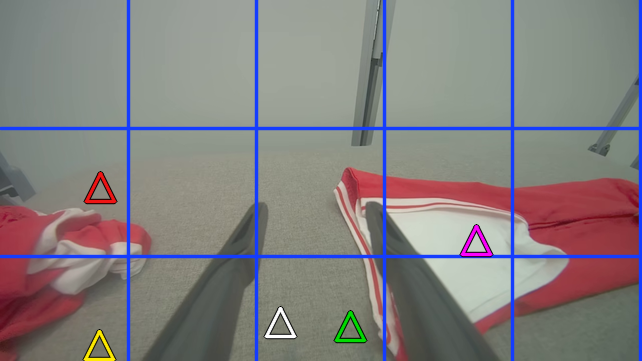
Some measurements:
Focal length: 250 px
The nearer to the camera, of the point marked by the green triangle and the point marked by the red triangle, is the point marked by the green triangle.
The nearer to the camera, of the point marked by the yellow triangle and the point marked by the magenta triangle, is the point marked by the yellow triangle.
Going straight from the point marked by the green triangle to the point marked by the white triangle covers 0.049 meters.
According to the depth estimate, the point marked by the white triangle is 0.171 meters from the camera.
